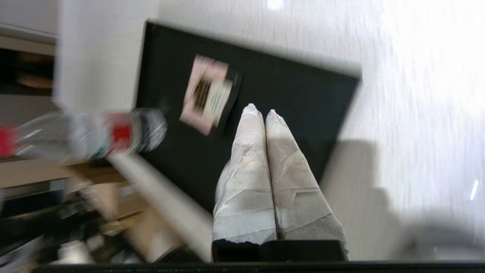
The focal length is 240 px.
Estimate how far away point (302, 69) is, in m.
0.265
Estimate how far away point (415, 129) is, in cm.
20.4
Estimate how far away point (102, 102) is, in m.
0.603
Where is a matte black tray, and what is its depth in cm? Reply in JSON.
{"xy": [295, 88], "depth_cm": 27.1}
